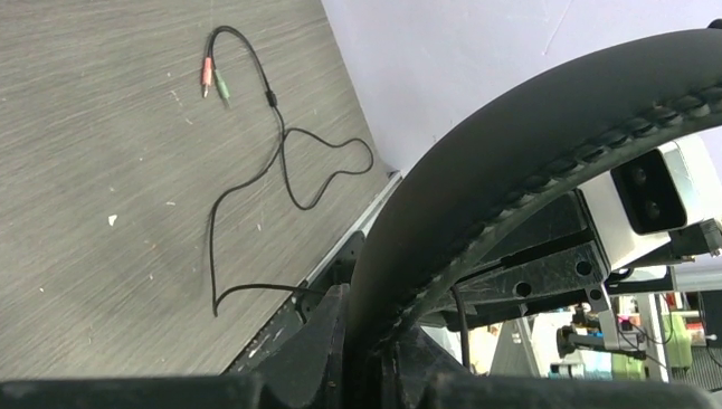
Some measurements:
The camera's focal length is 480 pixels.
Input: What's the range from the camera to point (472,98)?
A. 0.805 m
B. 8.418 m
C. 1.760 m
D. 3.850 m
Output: A.
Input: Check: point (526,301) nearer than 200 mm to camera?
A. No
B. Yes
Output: A.
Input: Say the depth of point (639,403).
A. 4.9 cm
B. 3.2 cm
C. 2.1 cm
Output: B.
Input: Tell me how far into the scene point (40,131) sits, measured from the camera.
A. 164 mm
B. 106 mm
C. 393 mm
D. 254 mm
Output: C.
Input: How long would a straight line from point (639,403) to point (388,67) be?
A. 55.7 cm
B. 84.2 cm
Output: B.
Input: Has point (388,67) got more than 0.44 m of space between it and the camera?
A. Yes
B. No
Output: A.
